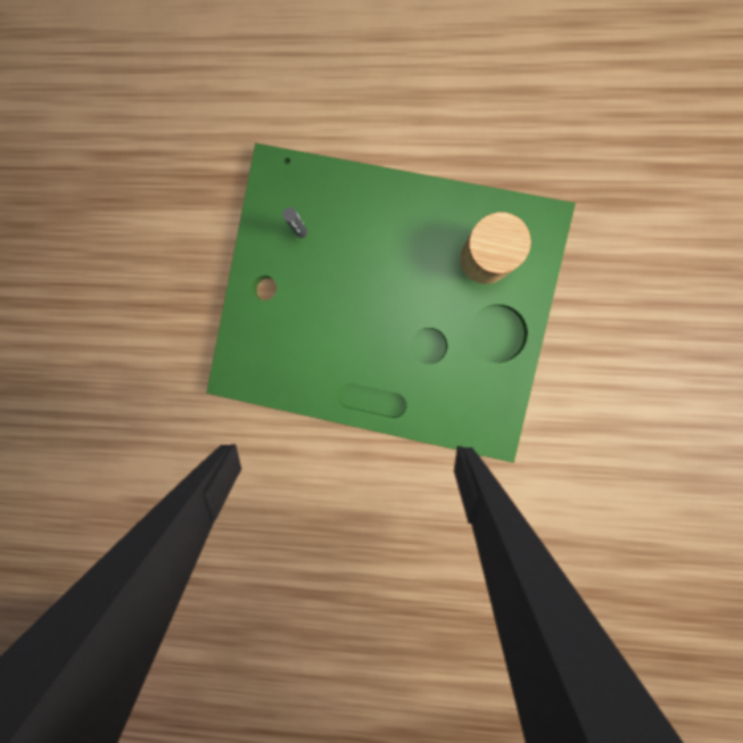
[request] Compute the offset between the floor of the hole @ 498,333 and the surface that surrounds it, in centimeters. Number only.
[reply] 0.7
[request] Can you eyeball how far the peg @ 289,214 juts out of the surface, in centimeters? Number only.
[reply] 2.7
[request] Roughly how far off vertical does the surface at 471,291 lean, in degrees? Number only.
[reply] 90
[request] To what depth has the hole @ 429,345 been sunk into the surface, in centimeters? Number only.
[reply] 0.7
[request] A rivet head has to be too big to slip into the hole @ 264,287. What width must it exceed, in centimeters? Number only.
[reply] 1.7
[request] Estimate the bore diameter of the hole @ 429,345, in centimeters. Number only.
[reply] 2.5
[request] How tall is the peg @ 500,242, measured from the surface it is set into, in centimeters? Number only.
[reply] 2.8
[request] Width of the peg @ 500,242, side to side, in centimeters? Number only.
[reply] 3.4
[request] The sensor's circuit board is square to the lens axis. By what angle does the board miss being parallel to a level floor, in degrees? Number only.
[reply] 4
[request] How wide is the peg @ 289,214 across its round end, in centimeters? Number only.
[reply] 0.8
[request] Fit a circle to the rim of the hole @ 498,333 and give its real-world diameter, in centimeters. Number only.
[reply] 3.8
